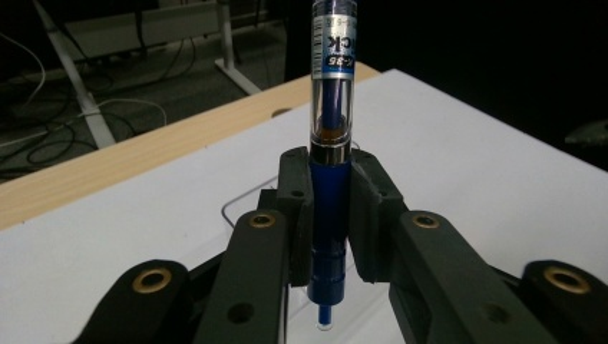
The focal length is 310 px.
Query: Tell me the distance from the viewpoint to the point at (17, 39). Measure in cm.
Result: 137.1
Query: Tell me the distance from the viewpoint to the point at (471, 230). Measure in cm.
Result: 33.5
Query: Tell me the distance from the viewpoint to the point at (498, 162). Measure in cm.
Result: 41.7
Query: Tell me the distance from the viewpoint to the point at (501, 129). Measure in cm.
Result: 47.2
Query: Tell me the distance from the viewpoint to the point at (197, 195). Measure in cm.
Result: 34.6
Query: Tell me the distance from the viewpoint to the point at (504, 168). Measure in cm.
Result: 41.0
